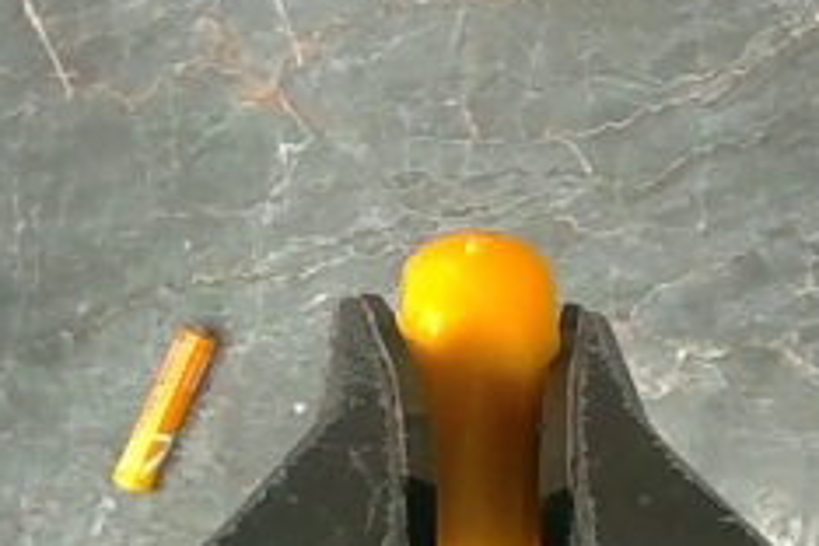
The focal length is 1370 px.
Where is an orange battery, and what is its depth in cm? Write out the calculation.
Pixel: (183, 372)
Opposite edges: (128, 492), (202, 329)
Apparent size = √((202 − 128)² + (492 − 329)²) = 179 px
Actual size ≈ 4.4 cm
Distance = focal length × actual size / apparent size = 1370 × 4.4 / 179 = 33.7 cm
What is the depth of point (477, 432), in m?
0.129
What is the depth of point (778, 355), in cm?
27.6
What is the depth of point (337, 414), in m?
0.121
